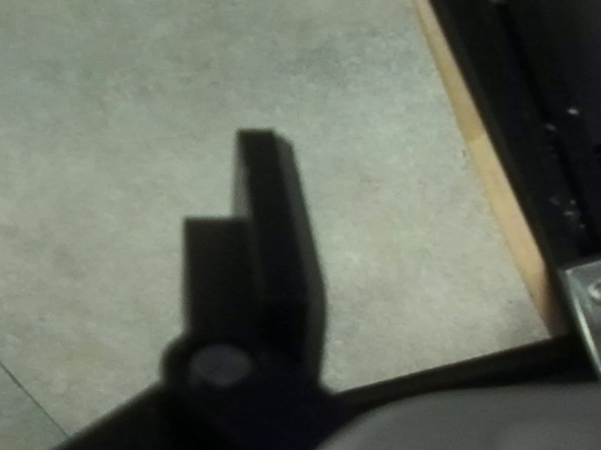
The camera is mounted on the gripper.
### the depth at the spot at pixel [519, 257]? Tell me briefly.
The spot at pixel [519, 257] lies at roughly 12.2in from the camera.

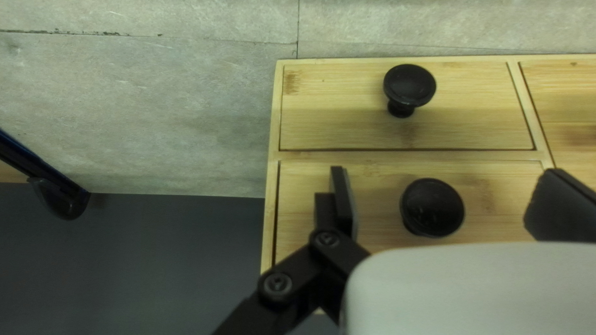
### the depth at the spot at pixel [110, 93]? Tell me briefly.
The spot at pixel [110, 93] lies at roughly 11.5in from the camera.

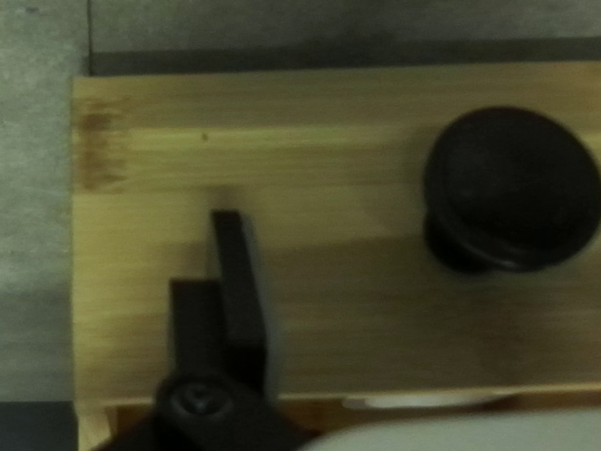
### the depth at the round black knob located at [516, 188]? Tell me briefly.
The round black knob located at [516, 188] lies at roughly 6.8in from the camera.

